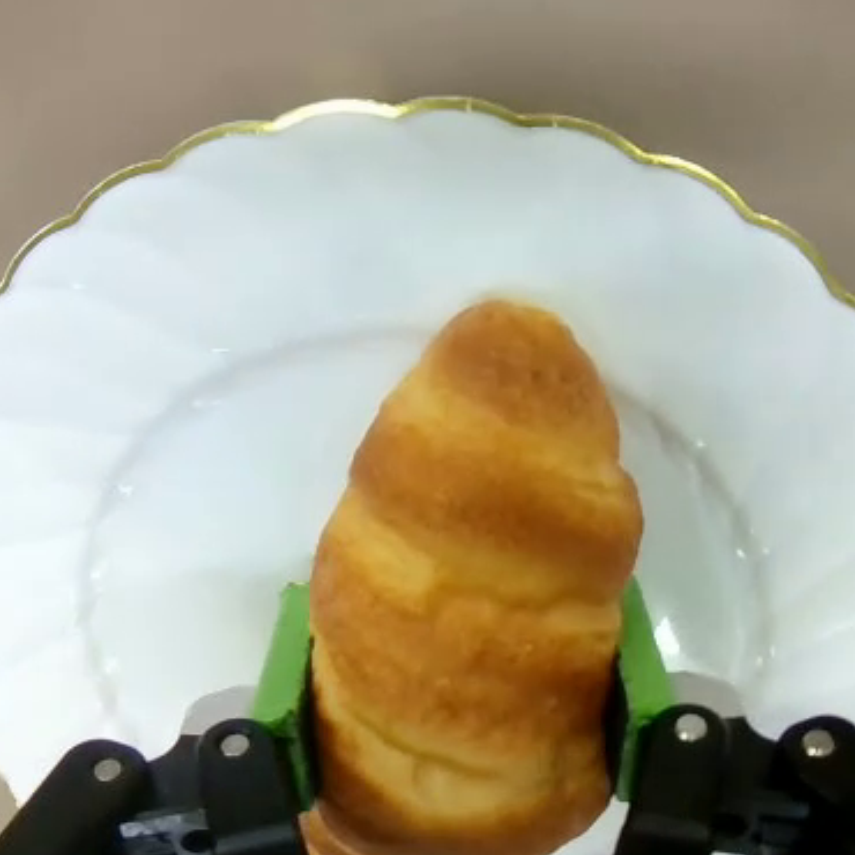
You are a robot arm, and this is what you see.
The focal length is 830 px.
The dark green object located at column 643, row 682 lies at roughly 4.8 in from the camera.
